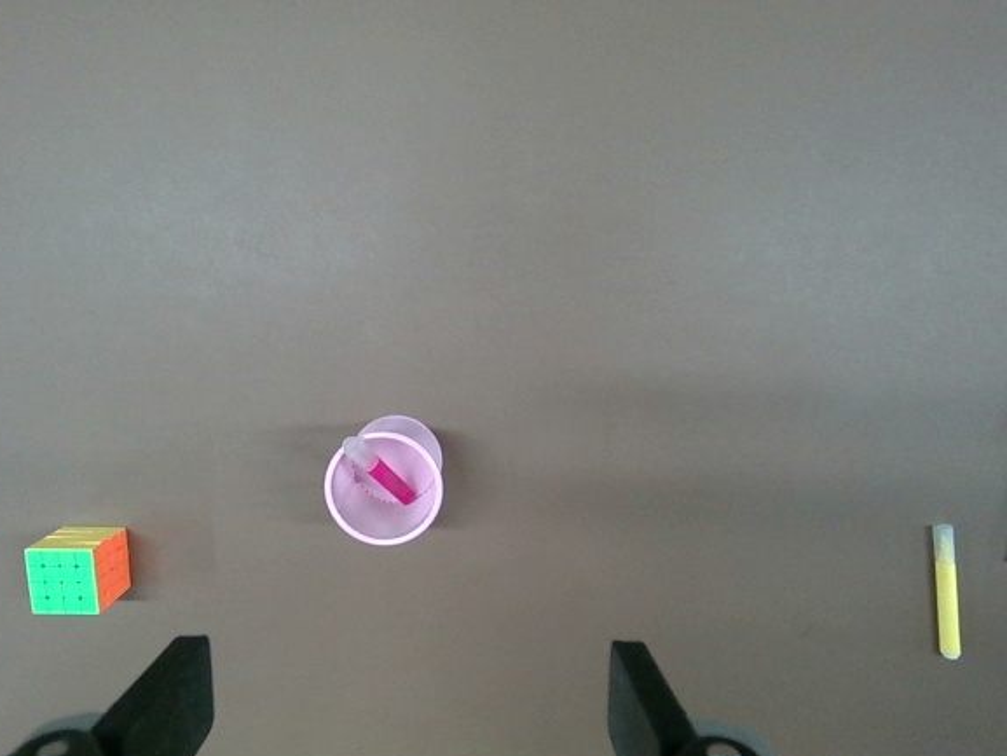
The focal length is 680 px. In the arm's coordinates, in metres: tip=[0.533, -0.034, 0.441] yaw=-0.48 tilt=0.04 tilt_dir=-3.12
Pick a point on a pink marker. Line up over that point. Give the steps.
Pink marker: at (356, 449)
Spot straight below the gripper: (461, 441)
Gap right in the image ≈ -0.078 m
Gap up in the image ≈ 0.007 m
Image right, in the arm's axes = (cos(yaw), sin(yaw)) = (cos(-0.48), sin(-0.48)) = (0.887, -0.462)
Image up, in the arm's axes = (-sin(yaw), cos(yaw)) = (0.462, 0.887)
Move = gap right * image right + gap up * image up = -0.078 * (0.887, -0.462) + 0.007 * (0.462, 0.887) = (-0.066, 0.042) m
Goal = tip + move = (0.533, -0.034) + (-0.066, 0.042) = (0.467, 0.008) m
Distance to move = sqrt((-0.066)^2 + 0.042^2) = 0.078 m
Lined up to begin with (within 0.02 m)? 0.078 >= 0.02, so no
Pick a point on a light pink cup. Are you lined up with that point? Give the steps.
Light pink cup: at (369, 514)
Spot straight below the gripper: (461, 441)
Gap right in the image ≈ -0.078 m
Gap up in the image ≈ -0.054 m
Image right, in the arm's axes = (cos(yaw), sin(yaw)) = (cos(-0.48), sin(-0.48)) = (0.887, -0.462)
Image up, in the arm's axes = (-sin(yaw), cos(yaw)) = (0.462, 0.887)
Move = gap right * image right + gap up * image up = -0.078 * (0.887, -0.462) + (-0.054) * (0.462, 0.887) = (-0.094, -0.012) m
Goal = tip + move = (0.533, -0.034) + (-0.094, -0.012) = (0.439, -0.046) m
Distance to move = sqrt((-0.094)^2 + (-0.012)^2) = 0.095 m
Lined up (within 0.02 m)? 0.095 >= 0.02, so no
